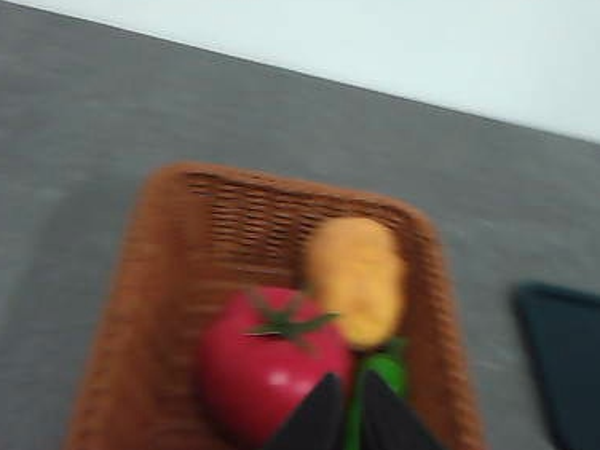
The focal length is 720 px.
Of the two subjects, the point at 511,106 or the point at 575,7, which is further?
the point at 511,106

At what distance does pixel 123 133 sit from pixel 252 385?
317 millimetres

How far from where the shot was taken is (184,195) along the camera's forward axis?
47.6 centimetres

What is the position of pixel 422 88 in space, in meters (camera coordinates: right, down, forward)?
(0.130, -0.146, 0.765)

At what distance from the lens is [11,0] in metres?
0.717

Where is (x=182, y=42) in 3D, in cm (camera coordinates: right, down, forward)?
(-11.7, -18.4, 73.9)

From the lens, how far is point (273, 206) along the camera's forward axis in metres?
0.490

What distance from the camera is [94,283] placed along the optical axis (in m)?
0.470

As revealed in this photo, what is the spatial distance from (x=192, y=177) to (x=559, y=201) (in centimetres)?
38.0

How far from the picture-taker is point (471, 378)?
1.574 feet

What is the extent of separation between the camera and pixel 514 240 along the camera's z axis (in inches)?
24.17

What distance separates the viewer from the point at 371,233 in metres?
0.458

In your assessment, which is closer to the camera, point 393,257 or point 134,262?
point 134,262

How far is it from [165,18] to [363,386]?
0.662m

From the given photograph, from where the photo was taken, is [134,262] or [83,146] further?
[83,146]

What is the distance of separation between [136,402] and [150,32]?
461 millimetres

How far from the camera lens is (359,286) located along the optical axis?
0.432m

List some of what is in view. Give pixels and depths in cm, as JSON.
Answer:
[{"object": "tomato", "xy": [268, 363], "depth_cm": 35.4}, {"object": "basket", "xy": [174, 313], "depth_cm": 44.7}]
